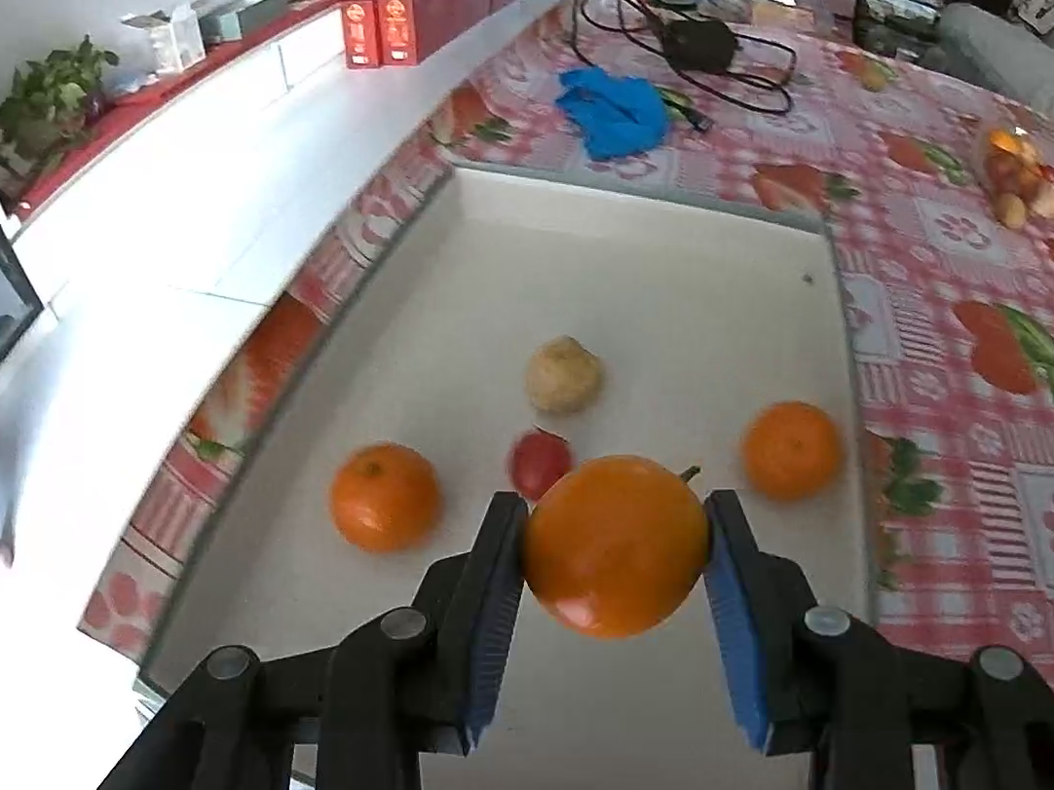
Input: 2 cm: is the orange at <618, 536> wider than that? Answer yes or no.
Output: Yes.
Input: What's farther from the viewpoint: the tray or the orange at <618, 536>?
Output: tray
